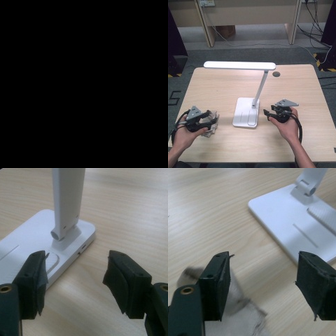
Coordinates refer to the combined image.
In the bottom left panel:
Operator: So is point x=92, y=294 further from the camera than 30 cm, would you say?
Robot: No
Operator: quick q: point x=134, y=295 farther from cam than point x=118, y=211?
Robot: No
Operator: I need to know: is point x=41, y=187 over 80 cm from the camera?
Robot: No
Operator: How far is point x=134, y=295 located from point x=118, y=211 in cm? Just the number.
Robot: 22.1
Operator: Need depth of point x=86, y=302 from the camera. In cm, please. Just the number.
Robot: 17.2
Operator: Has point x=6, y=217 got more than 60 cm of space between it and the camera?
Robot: No
